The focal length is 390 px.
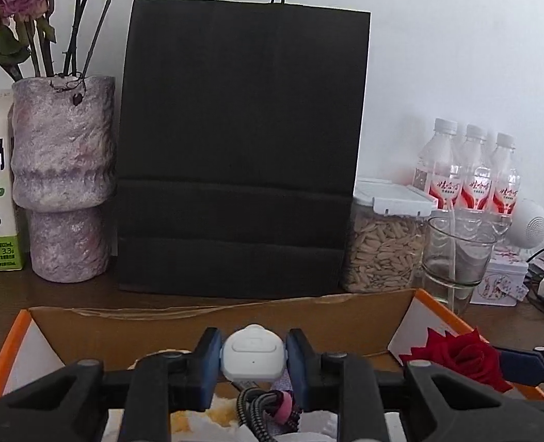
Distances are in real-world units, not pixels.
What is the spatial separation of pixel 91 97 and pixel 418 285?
0.436m

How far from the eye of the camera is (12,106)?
1.237 feet

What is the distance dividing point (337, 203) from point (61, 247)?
0.321m

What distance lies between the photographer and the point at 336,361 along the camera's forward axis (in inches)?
3.98

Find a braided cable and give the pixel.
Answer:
(258, 409)

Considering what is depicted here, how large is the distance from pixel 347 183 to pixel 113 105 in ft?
0.917

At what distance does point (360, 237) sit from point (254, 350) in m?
0.331

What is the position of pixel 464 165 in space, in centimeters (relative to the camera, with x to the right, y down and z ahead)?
(27.7, -8.2, 50.3)

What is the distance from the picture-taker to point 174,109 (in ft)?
1.240

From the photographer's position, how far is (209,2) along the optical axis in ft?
1.175

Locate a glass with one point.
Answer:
(457, 259)

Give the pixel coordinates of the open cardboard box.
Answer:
(206,320)

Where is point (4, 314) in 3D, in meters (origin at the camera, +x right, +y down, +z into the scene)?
(-0.287, 0.097, 0.334)

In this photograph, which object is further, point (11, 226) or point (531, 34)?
point (531, 34)

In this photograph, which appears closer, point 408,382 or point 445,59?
point 408,382

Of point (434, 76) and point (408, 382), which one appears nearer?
point (408, 382)

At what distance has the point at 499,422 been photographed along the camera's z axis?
5.9cm

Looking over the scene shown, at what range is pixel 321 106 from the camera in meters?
0.385

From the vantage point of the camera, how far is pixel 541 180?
57.4 cm

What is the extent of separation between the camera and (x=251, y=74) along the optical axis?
0.376 meters

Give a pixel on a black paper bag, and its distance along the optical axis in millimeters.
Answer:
(240, 145), 395 millimeters
